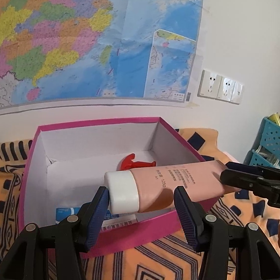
Input: Range to the pink box at [117, 238]? A rough figure will do.
Output: The camera is 6 inches from the pink box at [117, 238].
Input: Tell me how far into the scene the point at [157, 226] sits, measured from the camera. A rough figure will do.
Output: Estimated at 7 inches.
Input: Relative to the camera, is the point at [257, 184] nearer than the point at [155, 106]? Answer yes or no.
Output: yes
Input: Check the photo: how much farther is the point at [202, 47] than the point at [178, 273]? A rough figure will do.
Output: The point at [202, 47] sits 7 inches further back.
